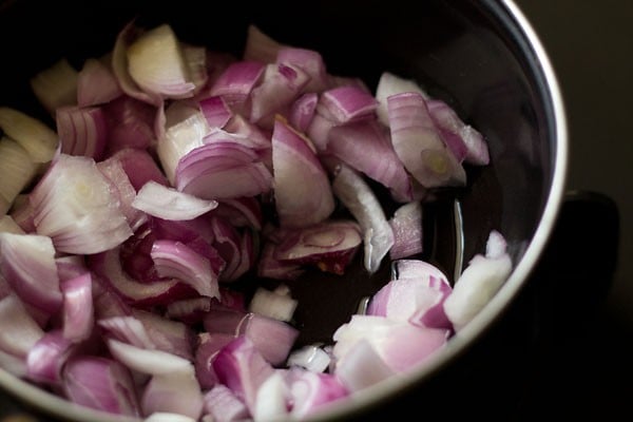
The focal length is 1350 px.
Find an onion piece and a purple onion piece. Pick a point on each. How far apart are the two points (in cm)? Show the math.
Onion piece: at (389, 341), depth ~ 34.5 cm
Purple onion piece: at (321, 246), depth ~ 38.5 cm
Offset in the image plane ~ 2.9 cm
Depth offset = 38.5 - 34.5 = 4.0 cm
Distance = sqrt(offset in the image plane**2 + depth offset**2) = sqrt(2.9**2 + 4.0**2) = 4.9 cm
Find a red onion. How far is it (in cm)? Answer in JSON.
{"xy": [299, 179], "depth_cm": 38.6}
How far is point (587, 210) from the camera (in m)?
0.353
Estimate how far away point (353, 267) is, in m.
0.386
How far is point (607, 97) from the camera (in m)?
0.429
